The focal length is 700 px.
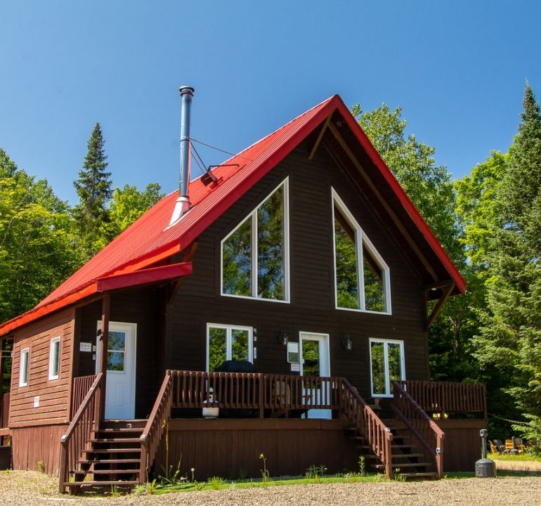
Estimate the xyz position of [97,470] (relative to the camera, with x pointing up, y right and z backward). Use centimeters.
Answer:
(-401, -319, -1291)

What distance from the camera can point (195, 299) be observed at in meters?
16.3

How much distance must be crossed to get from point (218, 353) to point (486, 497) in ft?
23.2

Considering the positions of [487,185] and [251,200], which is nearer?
[251,200]

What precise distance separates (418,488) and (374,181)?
936cm

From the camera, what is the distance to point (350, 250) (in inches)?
773

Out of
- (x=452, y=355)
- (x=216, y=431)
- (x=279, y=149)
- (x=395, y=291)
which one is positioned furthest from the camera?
(x=452, y=355)

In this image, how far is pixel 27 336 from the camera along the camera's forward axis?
19094 mm

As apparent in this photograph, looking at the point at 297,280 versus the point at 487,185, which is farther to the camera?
the point at 487,185

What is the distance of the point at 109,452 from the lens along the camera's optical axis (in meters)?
12.7

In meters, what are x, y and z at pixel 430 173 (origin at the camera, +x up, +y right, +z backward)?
(4.54, 9.11, -39.88)

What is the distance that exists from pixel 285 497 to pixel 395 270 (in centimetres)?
1033

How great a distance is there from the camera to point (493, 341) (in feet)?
91.9

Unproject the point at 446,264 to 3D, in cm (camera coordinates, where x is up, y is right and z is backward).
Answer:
(-32, 488, -1942)

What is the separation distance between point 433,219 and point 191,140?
22027mm

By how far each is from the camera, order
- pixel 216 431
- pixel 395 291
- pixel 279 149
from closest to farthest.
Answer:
pixel 216 431 < pixel 279 149 < pixel 395 291

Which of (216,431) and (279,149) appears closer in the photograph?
(216,431)

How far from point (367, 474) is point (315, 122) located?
8667 millimetres

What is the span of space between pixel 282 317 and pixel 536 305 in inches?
502

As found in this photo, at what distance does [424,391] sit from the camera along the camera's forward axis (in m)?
17.5

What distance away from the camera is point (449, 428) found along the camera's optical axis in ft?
57.6

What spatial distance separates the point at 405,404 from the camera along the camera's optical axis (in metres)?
16.8

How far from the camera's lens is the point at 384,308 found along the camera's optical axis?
19.8 metres
